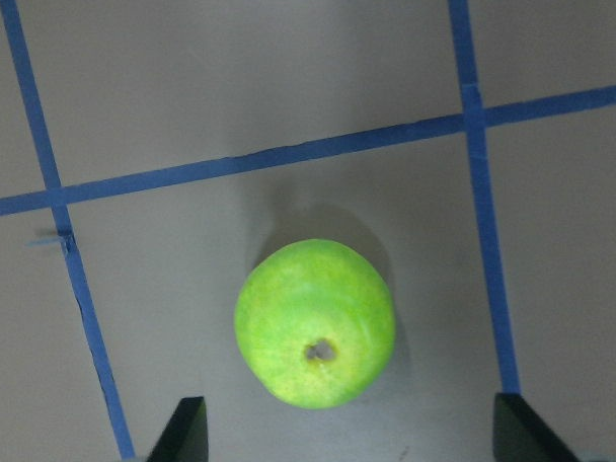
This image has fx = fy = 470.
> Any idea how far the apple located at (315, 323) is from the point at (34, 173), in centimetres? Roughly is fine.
18
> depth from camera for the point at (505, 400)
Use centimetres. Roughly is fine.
14
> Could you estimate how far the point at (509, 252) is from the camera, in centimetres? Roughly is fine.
25
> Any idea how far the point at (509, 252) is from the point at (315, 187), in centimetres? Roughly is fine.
11
